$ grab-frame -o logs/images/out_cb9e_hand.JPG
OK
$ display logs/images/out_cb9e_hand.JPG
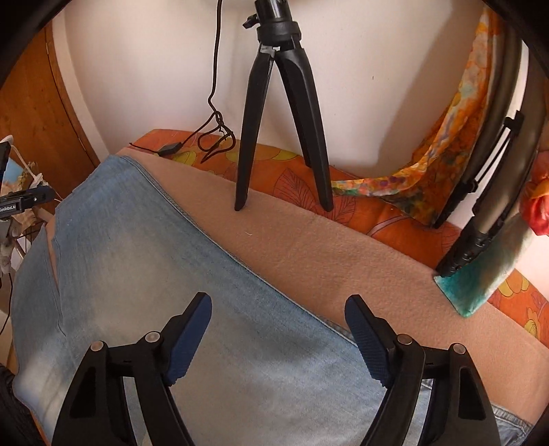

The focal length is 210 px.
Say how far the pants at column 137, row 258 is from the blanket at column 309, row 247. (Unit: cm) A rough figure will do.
17 cm.
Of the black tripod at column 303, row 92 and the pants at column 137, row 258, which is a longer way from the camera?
The pants.
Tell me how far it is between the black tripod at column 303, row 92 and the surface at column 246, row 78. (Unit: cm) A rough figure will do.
14 cm.
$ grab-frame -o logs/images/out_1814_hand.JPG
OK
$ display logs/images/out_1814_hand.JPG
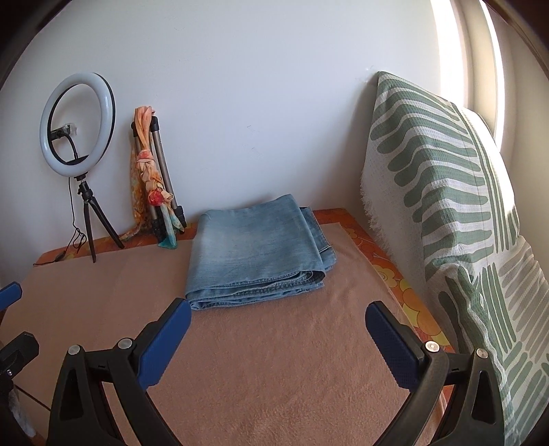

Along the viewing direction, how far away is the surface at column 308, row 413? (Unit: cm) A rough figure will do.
18 cm.
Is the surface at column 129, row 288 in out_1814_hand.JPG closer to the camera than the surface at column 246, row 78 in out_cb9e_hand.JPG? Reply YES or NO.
NO.
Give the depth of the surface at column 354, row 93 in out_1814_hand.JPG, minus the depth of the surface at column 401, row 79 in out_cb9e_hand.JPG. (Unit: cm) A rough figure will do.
33 cm.
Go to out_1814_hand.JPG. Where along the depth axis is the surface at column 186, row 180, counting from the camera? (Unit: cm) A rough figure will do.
48 cm.
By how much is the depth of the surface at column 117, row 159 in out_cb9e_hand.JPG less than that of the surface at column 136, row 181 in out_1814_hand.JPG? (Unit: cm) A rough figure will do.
7 cm.
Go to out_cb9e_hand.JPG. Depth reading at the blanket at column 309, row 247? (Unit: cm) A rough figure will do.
17 cm.
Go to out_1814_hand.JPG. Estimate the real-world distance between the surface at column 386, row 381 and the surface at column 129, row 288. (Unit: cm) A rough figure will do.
47 cm.
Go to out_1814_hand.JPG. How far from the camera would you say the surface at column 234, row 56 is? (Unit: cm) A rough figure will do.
34 cm.
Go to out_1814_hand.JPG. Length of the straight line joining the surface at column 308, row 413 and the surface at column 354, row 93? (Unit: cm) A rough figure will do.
67 cm.
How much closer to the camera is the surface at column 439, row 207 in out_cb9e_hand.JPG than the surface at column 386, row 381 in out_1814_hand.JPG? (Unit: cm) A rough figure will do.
3 cm.
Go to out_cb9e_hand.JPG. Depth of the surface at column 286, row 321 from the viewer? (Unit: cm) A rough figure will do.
14 cm.
